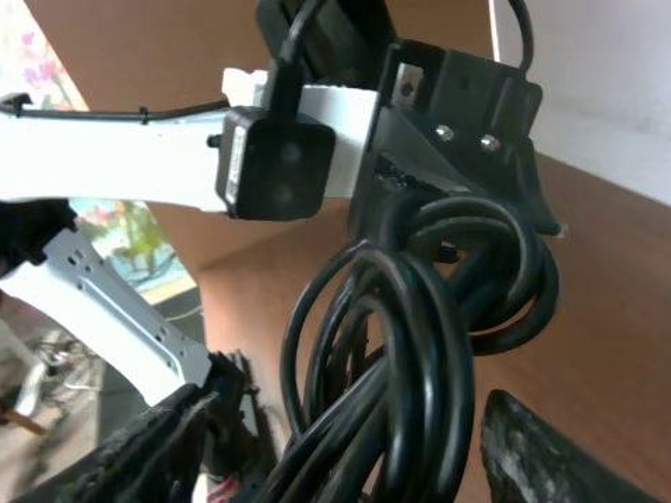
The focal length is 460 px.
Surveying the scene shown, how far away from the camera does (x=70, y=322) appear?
0.410m

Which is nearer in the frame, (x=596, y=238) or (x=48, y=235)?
(x=48, y=235)

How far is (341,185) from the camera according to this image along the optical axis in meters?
0.216

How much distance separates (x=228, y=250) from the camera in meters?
1.042

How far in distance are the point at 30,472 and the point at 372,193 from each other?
2.493 m

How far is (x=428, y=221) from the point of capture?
15.0 cm

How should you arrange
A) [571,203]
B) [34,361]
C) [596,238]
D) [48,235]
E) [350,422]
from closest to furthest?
[350,422] → [48,235] → [596,238] → [571,203] → [34,361]

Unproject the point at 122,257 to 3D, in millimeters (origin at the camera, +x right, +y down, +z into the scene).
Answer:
(-1300, 38, 2801)

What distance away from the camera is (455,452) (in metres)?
0.080

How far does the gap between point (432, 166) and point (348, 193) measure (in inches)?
2.34

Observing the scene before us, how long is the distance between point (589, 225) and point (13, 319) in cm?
305.7

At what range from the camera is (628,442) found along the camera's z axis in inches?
18.16

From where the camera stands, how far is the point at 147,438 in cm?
7.1

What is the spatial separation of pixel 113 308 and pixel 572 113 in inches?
34.39

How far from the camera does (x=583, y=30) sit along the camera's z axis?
30.35 inches

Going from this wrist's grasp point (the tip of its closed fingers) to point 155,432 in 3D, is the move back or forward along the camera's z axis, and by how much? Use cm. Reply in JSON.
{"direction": "back", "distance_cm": 2.2}

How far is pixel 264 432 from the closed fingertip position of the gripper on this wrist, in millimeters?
563

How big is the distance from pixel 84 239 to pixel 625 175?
0.865 metres

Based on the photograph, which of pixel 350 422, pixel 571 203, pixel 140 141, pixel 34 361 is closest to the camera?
pixel 350 422

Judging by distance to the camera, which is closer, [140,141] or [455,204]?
[455,204]

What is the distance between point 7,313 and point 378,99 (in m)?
3.161

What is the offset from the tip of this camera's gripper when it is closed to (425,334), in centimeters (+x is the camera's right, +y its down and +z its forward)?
(1.6, -1.8, -0.4)

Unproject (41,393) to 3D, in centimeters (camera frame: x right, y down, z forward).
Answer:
(-159.6, 77.0, 249.1)

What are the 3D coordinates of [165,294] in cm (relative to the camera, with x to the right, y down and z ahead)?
(-100.7, 25.3, 272.4)

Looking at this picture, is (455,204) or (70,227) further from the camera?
(70,227)

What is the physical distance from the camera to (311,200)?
0.669 ft

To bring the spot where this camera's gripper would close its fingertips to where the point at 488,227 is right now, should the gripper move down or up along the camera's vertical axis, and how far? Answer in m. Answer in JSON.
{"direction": "up", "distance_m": 0.042}
